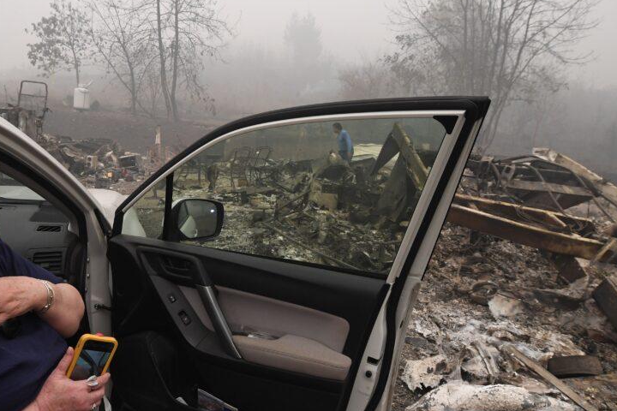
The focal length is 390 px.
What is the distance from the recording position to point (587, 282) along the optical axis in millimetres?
5432

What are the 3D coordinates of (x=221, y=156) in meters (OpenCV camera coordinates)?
(-0.44, -0.24, 1.88)

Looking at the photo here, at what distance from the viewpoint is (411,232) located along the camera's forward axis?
5.04 feet

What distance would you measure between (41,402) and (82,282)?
0.94m

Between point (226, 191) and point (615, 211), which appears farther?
point (615, 211)

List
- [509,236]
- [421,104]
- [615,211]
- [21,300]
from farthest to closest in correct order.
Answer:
[615,211]
[509,236]
[421,104]
[21,300]

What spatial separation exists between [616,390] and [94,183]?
1035 cm

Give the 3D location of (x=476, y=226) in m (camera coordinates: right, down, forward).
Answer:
(2.15, 0.27, 5.62)

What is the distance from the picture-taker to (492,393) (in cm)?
307

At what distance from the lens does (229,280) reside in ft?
6.17

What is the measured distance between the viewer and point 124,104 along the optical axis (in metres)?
24.0

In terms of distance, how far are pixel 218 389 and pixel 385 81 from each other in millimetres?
22373

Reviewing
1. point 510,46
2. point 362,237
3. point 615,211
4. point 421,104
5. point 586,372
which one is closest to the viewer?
point 421,104

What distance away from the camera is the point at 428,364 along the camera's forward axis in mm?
3639

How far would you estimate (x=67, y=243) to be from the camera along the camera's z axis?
7.06 feet

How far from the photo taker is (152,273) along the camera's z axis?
1.91 meters

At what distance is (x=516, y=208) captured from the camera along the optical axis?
6314 mm

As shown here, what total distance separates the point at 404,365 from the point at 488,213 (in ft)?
10.4

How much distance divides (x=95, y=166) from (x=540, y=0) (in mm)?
21395

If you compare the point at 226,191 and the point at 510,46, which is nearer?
the point at 226,191

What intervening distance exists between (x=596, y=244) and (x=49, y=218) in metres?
5.93

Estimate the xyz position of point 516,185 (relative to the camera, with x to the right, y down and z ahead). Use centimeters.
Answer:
(381, -40, 810)

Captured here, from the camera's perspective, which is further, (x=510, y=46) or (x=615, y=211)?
(x=510, y=46)
